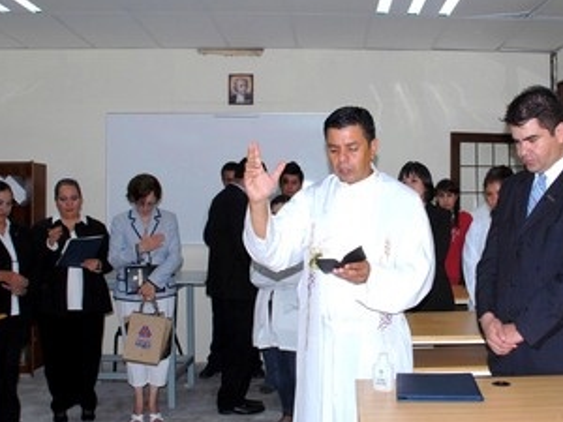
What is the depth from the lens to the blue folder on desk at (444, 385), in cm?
202.6
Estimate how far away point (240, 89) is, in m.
7.008
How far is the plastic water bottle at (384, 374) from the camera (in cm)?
205.5
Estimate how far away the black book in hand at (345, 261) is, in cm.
236.8
